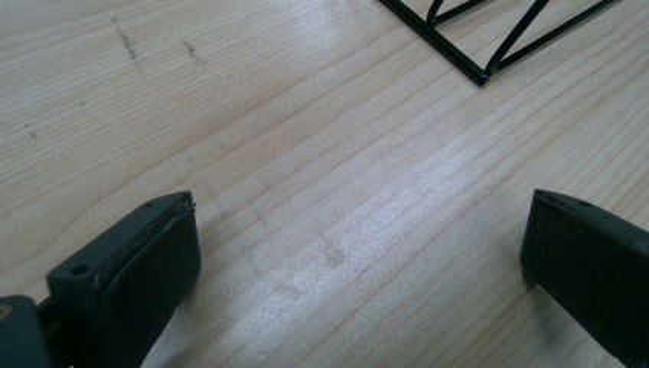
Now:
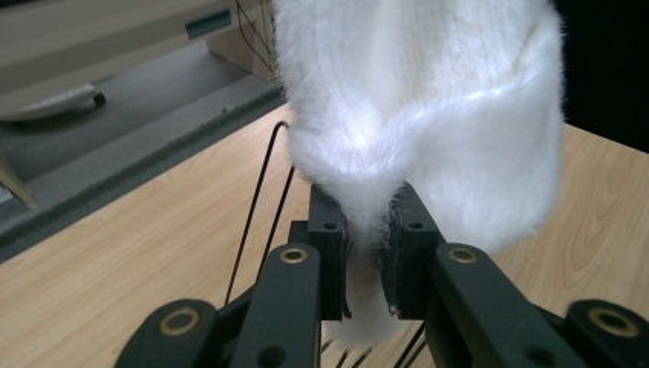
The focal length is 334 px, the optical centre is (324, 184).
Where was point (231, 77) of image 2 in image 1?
out of view
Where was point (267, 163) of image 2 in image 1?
out of view
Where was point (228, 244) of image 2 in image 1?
out of view
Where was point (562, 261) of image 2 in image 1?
out of view
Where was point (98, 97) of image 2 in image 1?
out of view
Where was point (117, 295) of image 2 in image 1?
out of view
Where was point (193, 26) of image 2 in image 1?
out of view
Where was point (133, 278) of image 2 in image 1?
out of view
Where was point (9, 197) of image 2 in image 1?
out of view
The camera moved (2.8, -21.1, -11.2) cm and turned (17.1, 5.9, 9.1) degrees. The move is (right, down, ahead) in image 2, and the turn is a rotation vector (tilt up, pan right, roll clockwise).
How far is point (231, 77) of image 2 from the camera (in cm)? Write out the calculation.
Same point in image 1: out of view, so can't triangulate
Estimated depth ≈ 176.4 cm
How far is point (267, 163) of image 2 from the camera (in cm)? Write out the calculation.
Same point in image 1: out of view, so can't triangulate
Estimated depth ≈ 46.2 cm
